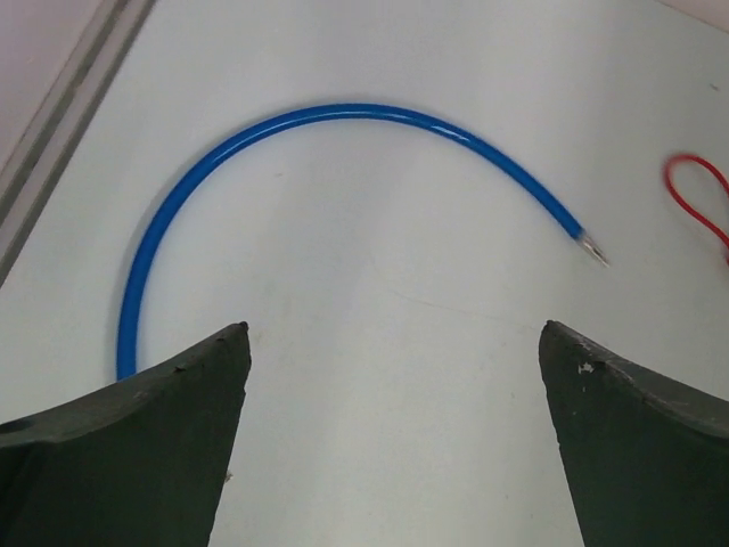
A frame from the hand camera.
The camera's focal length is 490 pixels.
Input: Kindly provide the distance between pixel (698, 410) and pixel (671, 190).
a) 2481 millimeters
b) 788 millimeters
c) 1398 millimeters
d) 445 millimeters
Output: d
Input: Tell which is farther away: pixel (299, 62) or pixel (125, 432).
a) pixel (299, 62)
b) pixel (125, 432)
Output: a
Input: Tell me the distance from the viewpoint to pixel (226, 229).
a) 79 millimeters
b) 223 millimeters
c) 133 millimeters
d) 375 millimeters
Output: d
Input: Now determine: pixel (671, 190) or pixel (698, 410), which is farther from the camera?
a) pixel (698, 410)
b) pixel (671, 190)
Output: b
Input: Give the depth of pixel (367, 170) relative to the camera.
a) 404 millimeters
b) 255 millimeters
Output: a
